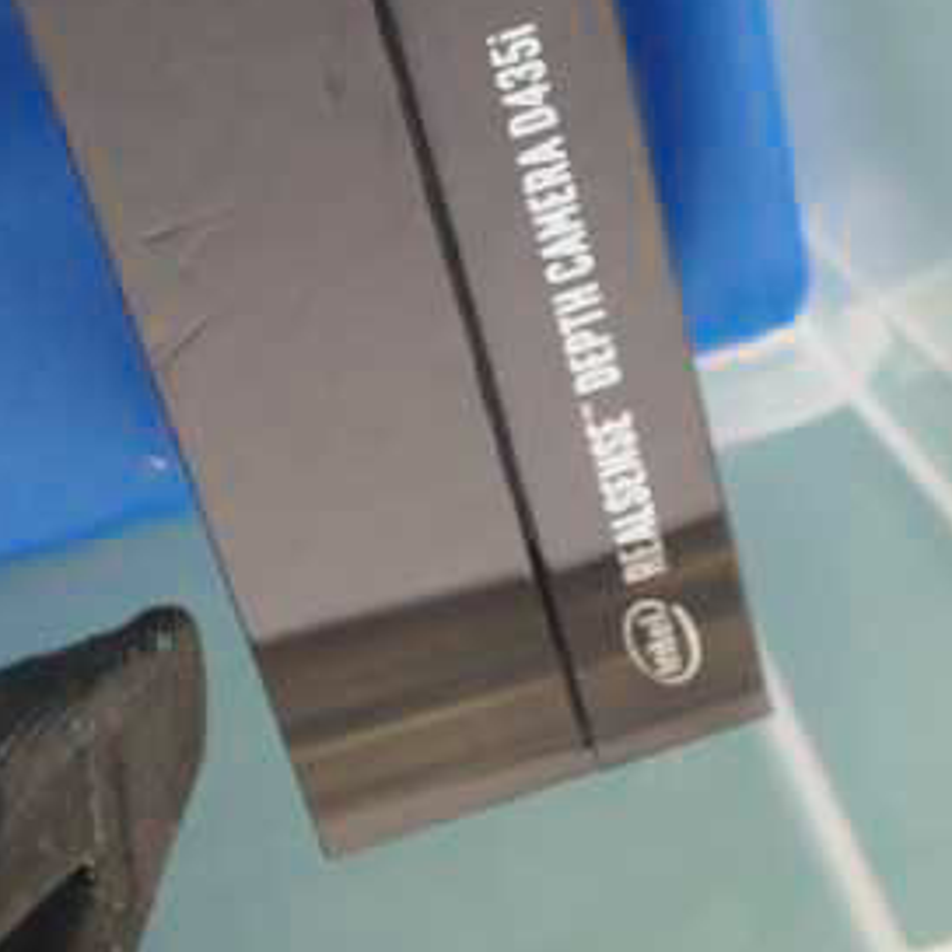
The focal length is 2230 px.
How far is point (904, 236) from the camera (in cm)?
29.2
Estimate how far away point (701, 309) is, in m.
0.33
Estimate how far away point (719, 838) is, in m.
0.25
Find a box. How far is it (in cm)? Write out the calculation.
Pixel: (421, 246)
Edges: (128, 309), (647, 138)
Span in pixels = √((647 − 128)² + (309 − 138)²) = 546 px
Real span ≈ 5.2 cm
Distance from the camera = focal length × real span ÷ span in pixels = 2230 × 5.2 ÷ 546 = 21.2 cm
